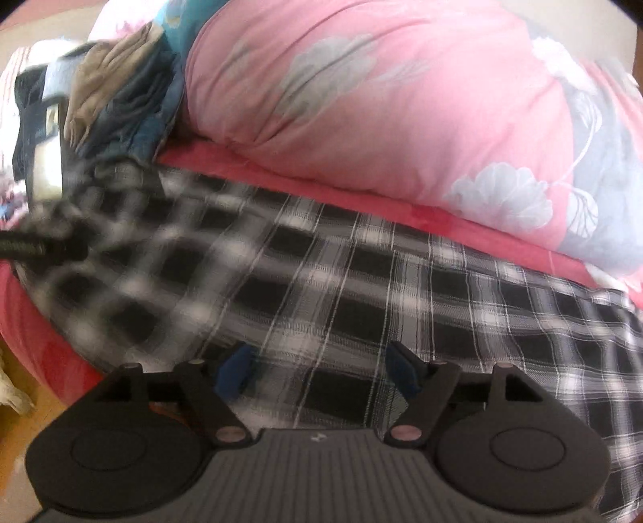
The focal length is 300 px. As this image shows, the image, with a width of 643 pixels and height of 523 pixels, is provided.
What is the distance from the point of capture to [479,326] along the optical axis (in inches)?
7.23

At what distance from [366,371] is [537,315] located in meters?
0.155

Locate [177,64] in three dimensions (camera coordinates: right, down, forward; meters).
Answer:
(-0.212, -0.321, 0.335)

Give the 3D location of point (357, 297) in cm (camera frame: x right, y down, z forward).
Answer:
(2.5, 1.3, 19.3)

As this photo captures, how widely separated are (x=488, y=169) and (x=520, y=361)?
0.564ft

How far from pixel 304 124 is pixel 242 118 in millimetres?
81

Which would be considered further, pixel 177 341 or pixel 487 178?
pixel 487 178

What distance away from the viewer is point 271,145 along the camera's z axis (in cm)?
31.2

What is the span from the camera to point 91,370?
5.51 inches

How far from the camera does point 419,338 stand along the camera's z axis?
173 mm

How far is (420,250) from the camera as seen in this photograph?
23.5cm

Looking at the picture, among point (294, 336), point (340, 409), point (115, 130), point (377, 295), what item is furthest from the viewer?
point (115, 130)

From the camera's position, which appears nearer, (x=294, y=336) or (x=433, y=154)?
(x=294, y=336)

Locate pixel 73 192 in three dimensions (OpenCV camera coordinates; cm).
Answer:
(-25.3, -8.8, 23.0)

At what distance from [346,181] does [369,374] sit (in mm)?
216

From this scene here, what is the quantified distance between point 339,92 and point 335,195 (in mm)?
112

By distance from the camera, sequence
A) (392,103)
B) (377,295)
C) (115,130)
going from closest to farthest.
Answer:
1. (377,295)
2. (392,103)
3. (115,130)

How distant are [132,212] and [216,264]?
116mm

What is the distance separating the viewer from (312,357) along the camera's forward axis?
15.5 centimetres

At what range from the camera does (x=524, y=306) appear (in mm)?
200

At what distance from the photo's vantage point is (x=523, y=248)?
279mm

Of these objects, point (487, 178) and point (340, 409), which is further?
point (487, 178)

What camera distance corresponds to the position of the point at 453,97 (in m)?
0.215
